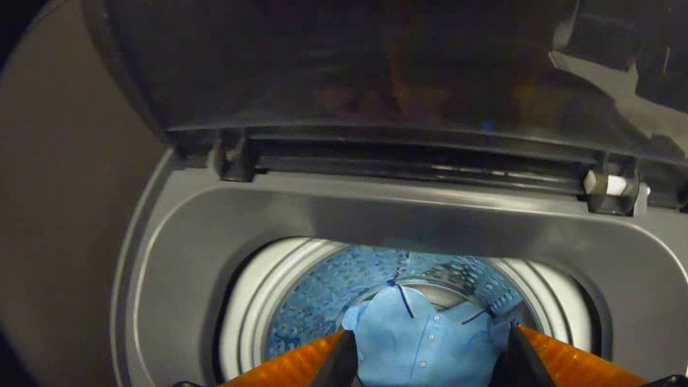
Operator: For the washing machine at (x=194, y=237) and the lid at (x=406, y=6), how much farther from the camera is the first in metres?
Robot: ~0.104 meters
Operator: How far from the camera would you say pixel (x=594, y=81) is in metres?
Robot: ~0.095 meters
Operator: Estimate how far from the lens pixel (x=590, y=330) is. In metres, please.
Robot: ~0.147 meters
Operator: Tell me the distance from the viewpoint to pixel (x=481, y=245). In metres, please.
Robot: ~0.176 meters
Operator: Estimate the camera's range to pixel (x=241, y=270). In metres, please.
Robot: ~0.240 meters
Operator: Guess how far pixel (x=171, y=258) is from the lens. In metres, please.
Robot: ~0.191 meters
Operator: From the camera, how far is pixel (x=194, y=180) in metres?
Robot: ~0.208 meters
Operator: Can you tell if pixel (x=449, y=283) is more than 0.08 meters away from the camera? Answer yes or no.
Robot: Yes
